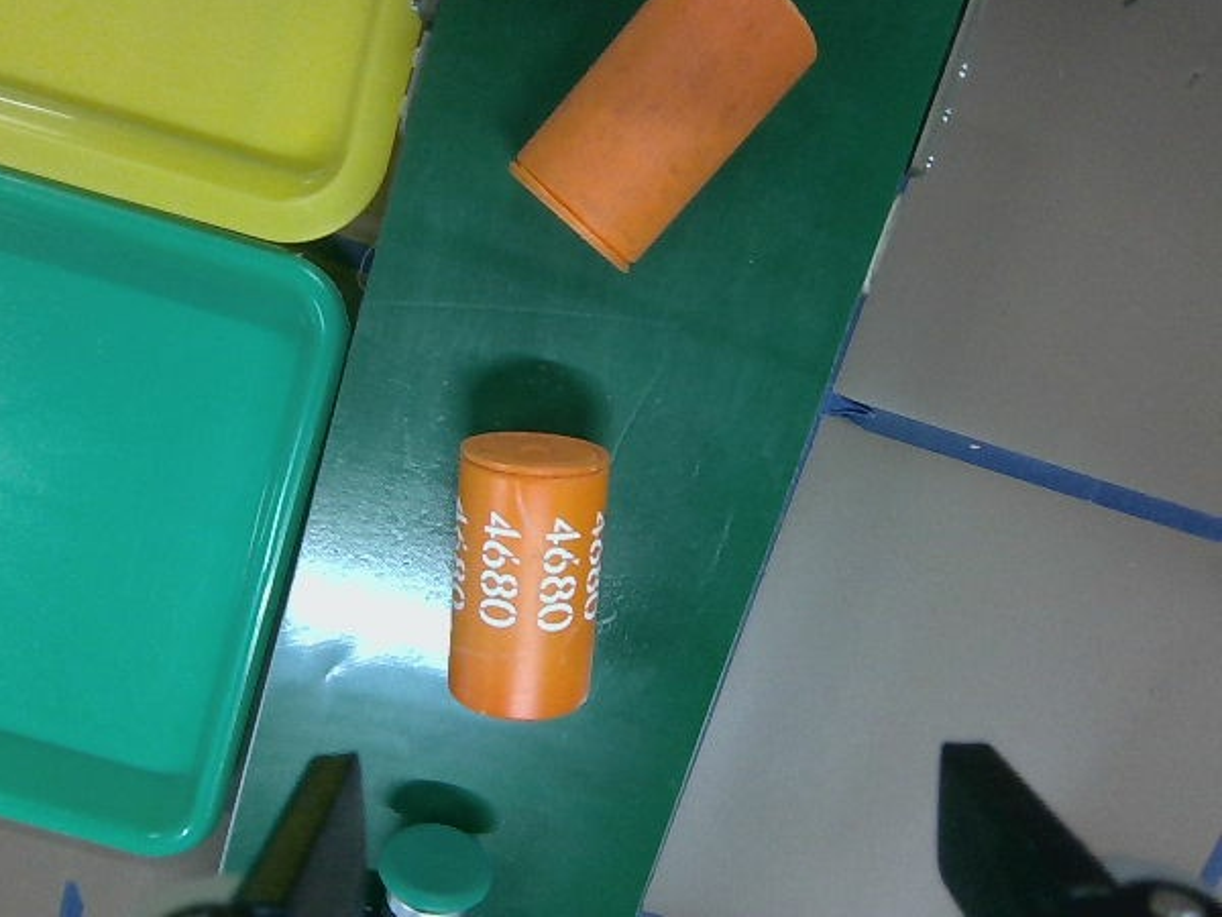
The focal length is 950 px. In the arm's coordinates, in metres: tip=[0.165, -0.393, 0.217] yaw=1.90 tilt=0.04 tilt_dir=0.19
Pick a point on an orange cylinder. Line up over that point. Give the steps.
Orange cylinder: at (532, 490)
Spot straight below the gripper: (614, 536)
Gap right in the picture ≈ -0.023 m
Gap up in the picture ≈ 0.025 m
Picture right, in the arm's axes = (cos(yaw), sin(yaw)) = (cos(1.90), sin(1.90)) = (-0.323, 0.946)
Picture up, in the arm's axes = (-sin(yaw), cos(yaw)) = (-0.946, -0.323)
Move = gap right * picture right + gap up * picture up = -0.023 * (-0.323, 0.946) + 0.025 * (-0.946, -0.323) = (-0.016, -0.030) m
Goal = tip + move = (0.165, -0.393) + (-0.016, -0.030) = (0.149, -0.423) m
Length of the move = sqrt((-0.016)^2 + (-0.030)^2) = 0.034 m
Lined up already (within 0.02 m)? 0.034 >= 0.02, so no
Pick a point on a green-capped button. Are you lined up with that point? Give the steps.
Green-capped button: at (436, 867)
Spot straight below the gripper: (614, 536)
Gap right in the picture ≈ -0.063 m
Gap up in the picture ≈ -0.116 m
Picture right, in the arm's axes = (cos(yaw), sin(yaw)) = (cos(1.90), sin(1.90)) = (-0.323, 0.946)
Picture up, in the arm's axes = (-sin(yaw), cos(yaw)) = (-0.946, -0.323)
Move = gap right * picture right + gap up * picture up = -0.063 * (-0.323, 0.946) + (-0.116) * (-0.946, -0.323) = (0.130, -0.022) m
Goal = tip + move = (0.165, -0.393) + (0.130, -0.022) = (0.295, -0.415) m
Length of the move = sqrt(0.130^2 + (-0.022)^2) = 0.132 m
Lined up (within 0.02 m)? 0.132 >= 0.02, so no
